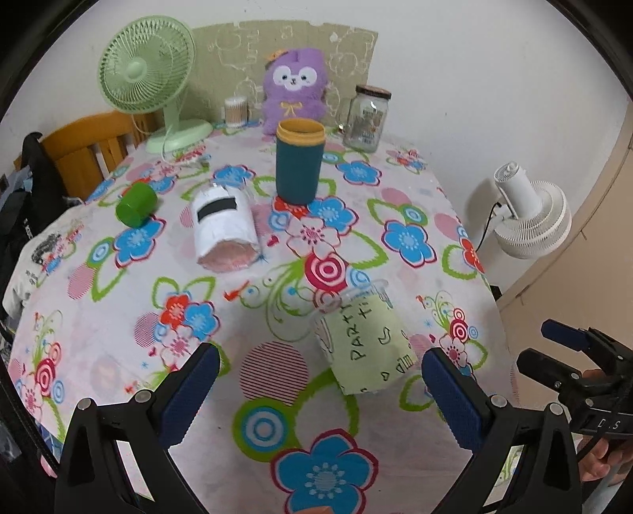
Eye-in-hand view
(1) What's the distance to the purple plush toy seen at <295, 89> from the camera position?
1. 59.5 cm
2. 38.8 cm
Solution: 2
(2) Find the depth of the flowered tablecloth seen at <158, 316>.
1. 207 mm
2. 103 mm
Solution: 1
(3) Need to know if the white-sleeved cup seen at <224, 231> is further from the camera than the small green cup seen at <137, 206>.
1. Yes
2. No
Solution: 2
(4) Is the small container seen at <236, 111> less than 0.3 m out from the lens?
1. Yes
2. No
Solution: 2
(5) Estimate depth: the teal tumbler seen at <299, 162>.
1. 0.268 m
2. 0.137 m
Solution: 1
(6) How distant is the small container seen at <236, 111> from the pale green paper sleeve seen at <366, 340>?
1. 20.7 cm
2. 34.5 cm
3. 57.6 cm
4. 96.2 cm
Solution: 3
